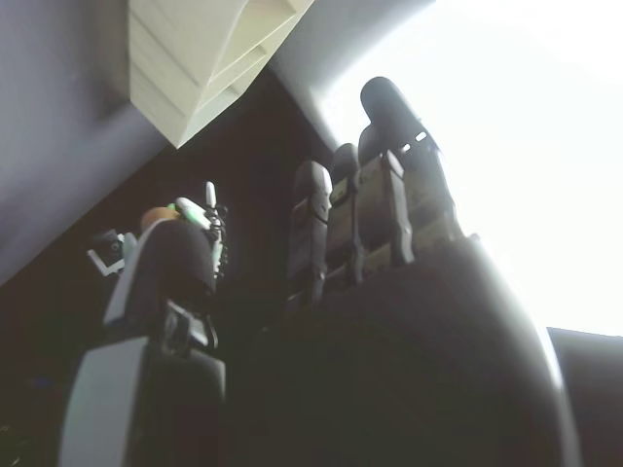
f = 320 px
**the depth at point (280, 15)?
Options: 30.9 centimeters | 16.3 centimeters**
30.9 centimeters

